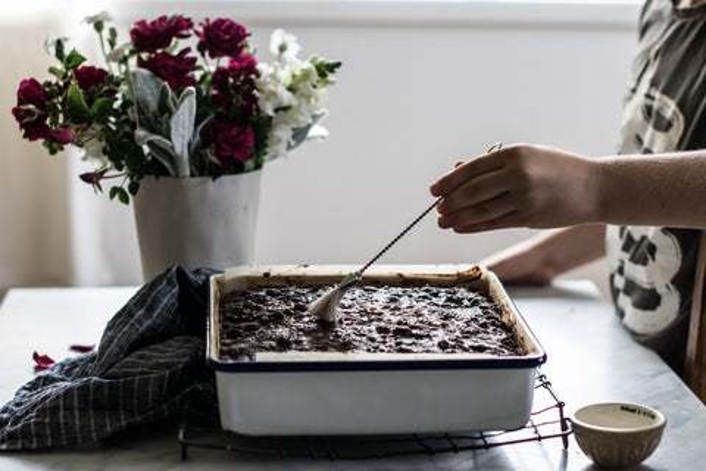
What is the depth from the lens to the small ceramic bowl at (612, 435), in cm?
99.2
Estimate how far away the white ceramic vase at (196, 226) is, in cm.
142.7
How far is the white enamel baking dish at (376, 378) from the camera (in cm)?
96.5
